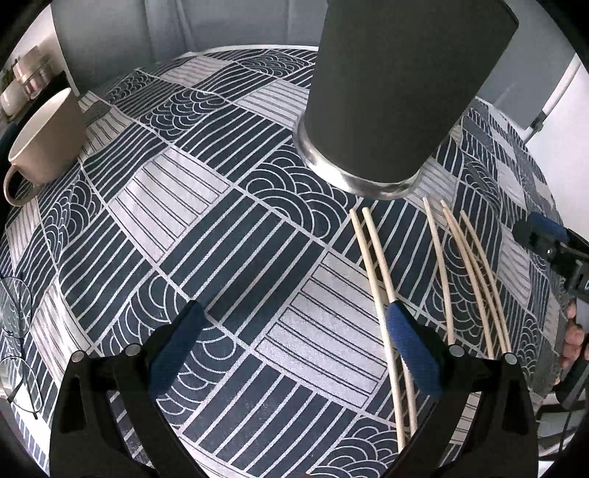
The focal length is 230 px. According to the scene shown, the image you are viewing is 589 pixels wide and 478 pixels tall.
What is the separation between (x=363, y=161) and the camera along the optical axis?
0.137 meters

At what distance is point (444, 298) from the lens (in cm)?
13.0

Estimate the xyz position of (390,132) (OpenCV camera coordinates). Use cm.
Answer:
(5.5, -6.1, 11.0)

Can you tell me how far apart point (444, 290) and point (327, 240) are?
0.304 feet

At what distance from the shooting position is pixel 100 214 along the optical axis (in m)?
0.127

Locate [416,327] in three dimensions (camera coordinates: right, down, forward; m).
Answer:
(0.053, 0.038, 0.082)

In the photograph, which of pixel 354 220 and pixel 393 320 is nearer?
pixel 393 320

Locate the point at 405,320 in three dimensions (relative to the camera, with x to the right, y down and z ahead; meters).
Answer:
(0.051, 0.037, 0.091)

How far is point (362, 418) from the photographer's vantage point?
98mm

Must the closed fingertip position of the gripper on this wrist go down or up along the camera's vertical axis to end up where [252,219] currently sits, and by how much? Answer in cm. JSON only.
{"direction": "up", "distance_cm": 4.7}

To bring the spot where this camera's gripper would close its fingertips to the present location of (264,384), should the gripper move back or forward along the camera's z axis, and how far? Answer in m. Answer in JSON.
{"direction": "back", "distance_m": 0.028}

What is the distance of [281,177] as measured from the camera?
0.507 feet

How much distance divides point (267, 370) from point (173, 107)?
0.242 metres

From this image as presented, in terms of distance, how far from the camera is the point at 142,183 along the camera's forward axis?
14.0 centimetres

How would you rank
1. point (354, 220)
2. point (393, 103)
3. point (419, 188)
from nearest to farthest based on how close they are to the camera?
1. point (393, 103)
2. point (354, 220)
3. point (419, 188)

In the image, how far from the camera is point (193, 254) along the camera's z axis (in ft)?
0.414

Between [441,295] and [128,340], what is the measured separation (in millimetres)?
207

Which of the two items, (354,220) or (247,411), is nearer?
(247,411)

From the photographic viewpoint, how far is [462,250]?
0.146 metres

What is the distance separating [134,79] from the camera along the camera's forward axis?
7.96 inches

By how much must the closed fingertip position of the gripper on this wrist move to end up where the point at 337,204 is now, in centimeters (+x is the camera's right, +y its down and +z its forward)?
(3.0, -5.8, 2.0)

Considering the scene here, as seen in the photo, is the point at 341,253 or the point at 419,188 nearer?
the point at 341,253

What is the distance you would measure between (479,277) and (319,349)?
0.472ft

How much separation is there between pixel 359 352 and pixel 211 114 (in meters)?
0.220

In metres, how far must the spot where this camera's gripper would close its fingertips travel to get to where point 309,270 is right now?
0.019

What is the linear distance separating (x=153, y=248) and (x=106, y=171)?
0.335ft

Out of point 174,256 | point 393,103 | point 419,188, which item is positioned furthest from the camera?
point 419,188
